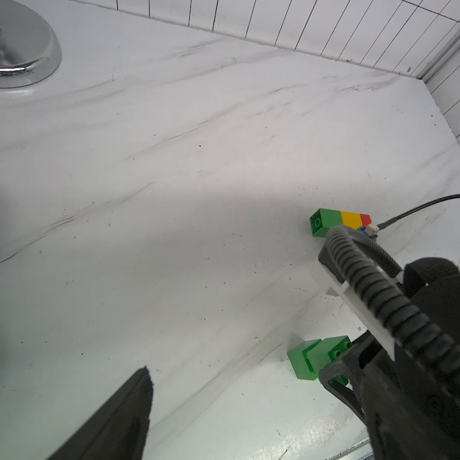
- lateral delta fingertips to the small green brick at [327, 217]
- 4.8 inches right
- how far do I still have to push forward to be even with the small green brick at [327, 217]
- 11.7 inches
